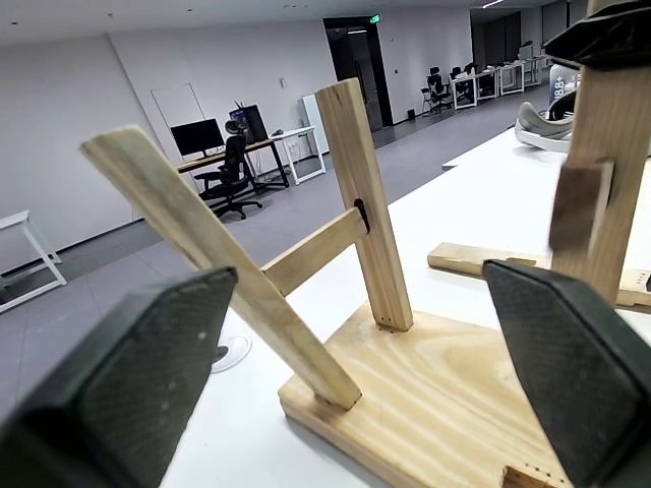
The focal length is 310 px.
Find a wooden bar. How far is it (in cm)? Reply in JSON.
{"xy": [127, 158], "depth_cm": 12.6}
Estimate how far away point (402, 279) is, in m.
0.26
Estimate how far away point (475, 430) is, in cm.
18.8
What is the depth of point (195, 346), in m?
0.07
